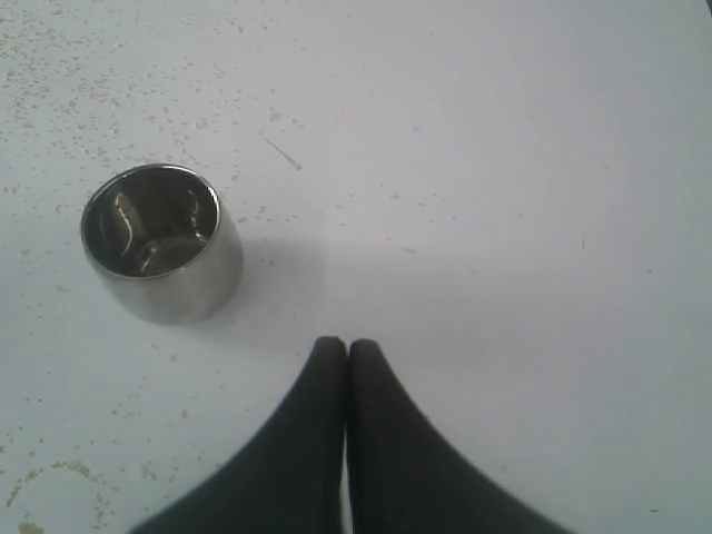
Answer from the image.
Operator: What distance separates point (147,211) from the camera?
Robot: ~33.9 centimetres
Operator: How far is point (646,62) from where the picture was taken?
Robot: ~47.2 centimetres
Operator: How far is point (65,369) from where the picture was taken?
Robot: ~33.8 centimetres
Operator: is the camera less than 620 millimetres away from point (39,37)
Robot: yes
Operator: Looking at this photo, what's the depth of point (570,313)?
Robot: ~35.6 centimetres
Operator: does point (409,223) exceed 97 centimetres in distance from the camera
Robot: no
